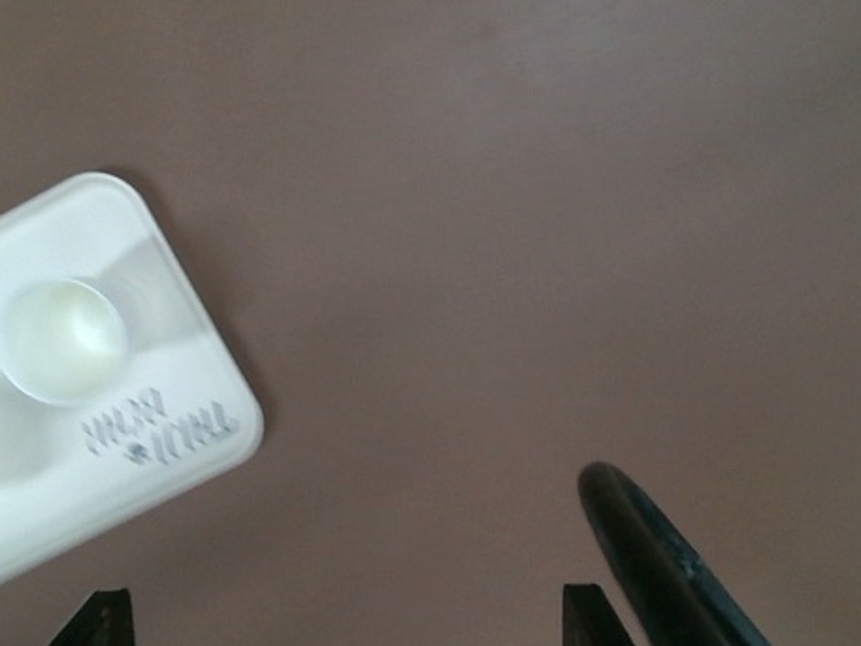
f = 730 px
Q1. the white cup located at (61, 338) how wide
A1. 89 mm

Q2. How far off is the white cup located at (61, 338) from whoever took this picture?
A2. 481 mm

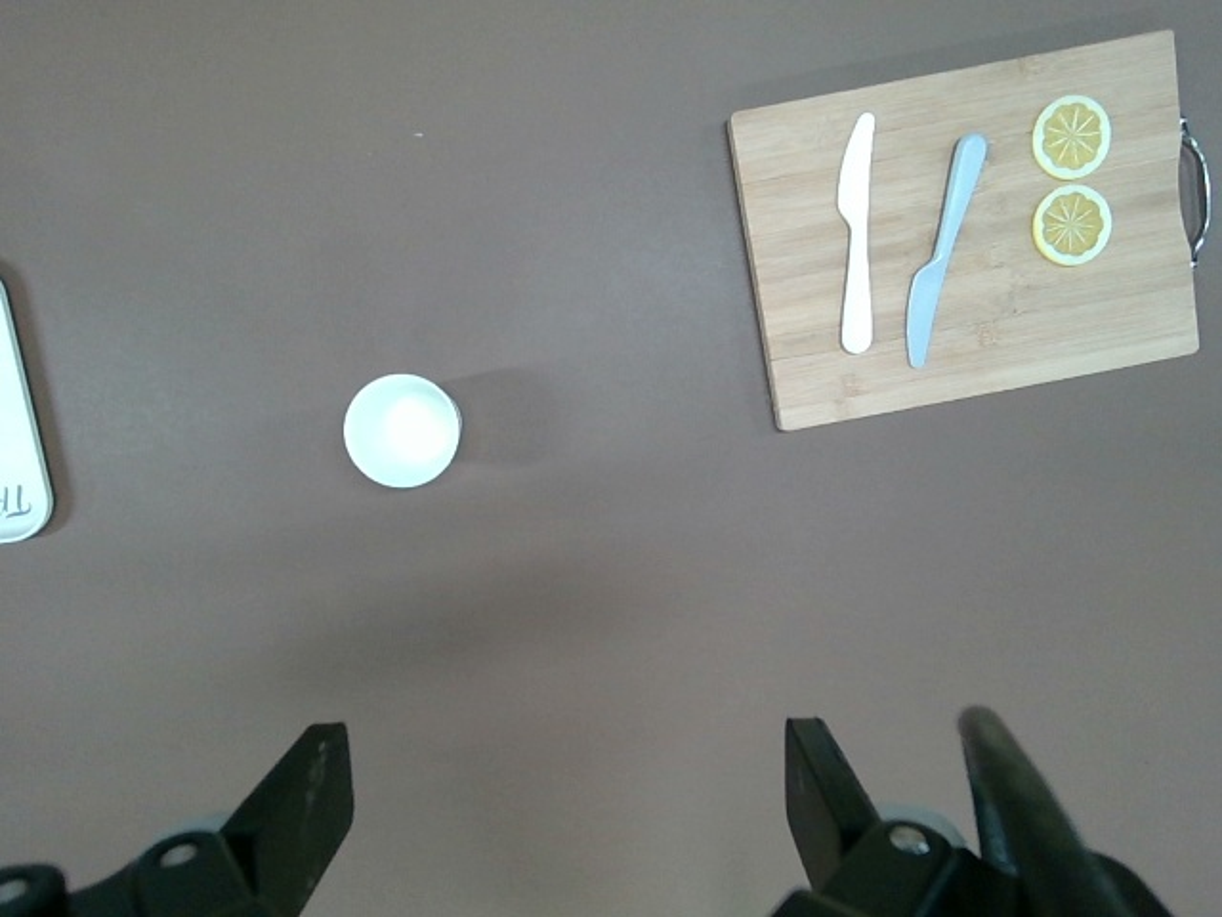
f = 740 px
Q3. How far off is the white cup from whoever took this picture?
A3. 520 mm

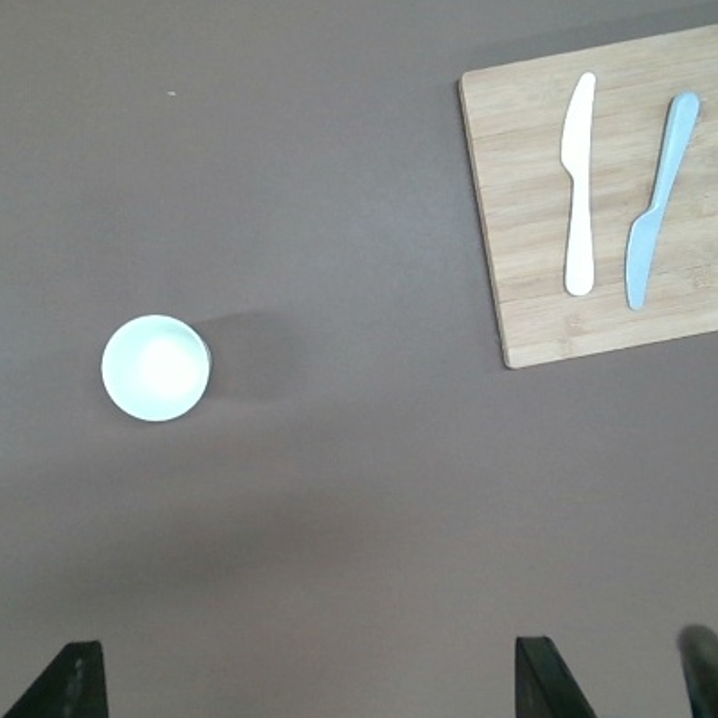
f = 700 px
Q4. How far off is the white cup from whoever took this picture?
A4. 526 mm

